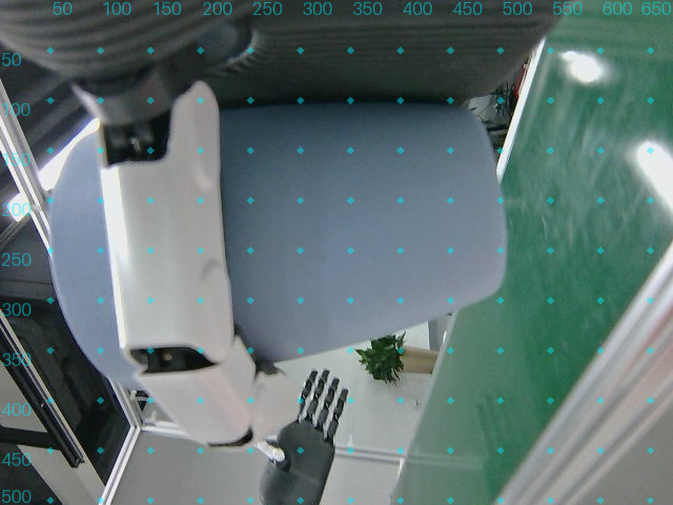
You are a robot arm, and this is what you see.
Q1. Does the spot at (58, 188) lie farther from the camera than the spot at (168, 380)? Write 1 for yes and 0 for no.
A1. 1

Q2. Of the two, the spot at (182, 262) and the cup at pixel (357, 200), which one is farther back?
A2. the cup at pixel (357, 200)

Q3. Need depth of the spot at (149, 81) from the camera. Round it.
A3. 0.08 m

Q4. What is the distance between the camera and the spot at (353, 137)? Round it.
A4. 0.13 m

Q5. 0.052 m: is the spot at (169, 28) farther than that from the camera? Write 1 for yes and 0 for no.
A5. 1

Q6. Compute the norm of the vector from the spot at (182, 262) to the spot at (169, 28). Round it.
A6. 0.04 m

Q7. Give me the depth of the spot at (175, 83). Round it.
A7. 0.09 m

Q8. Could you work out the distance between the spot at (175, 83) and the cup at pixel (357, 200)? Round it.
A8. 0.05 m

